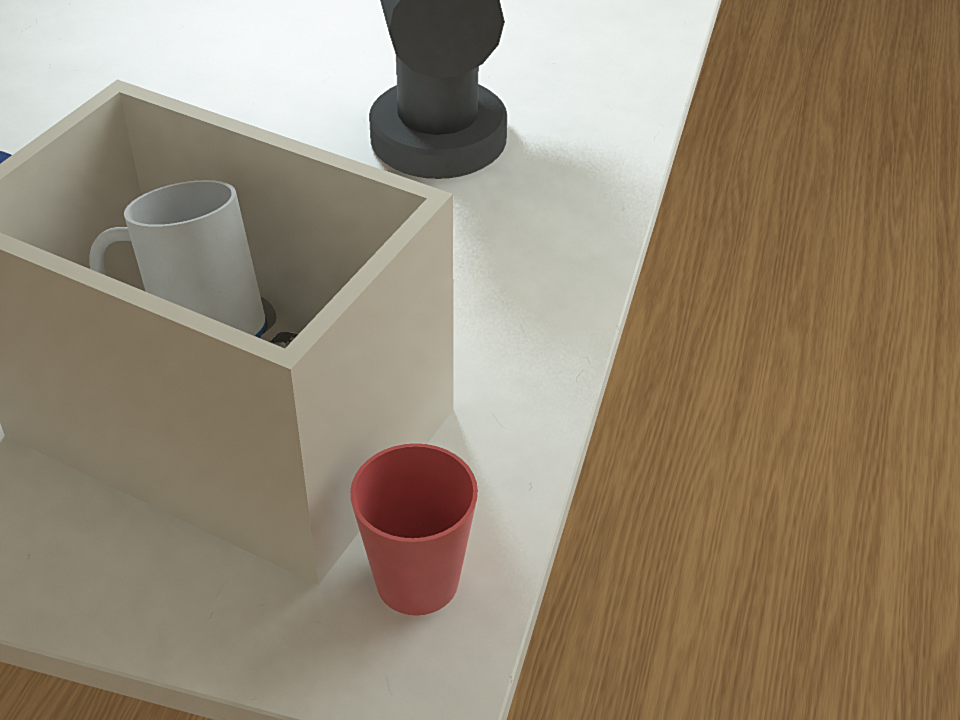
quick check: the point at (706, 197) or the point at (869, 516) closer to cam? The point at (869, 516)
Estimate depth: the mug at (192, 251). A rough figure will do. 0.9 m
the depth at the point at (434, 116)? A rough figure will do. 1.3 m
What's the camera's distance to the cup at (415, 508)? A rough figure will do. 0.9 m
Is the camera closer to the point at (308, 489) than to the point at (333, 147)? Yes
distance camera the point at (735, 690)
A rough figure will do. 1.7 m
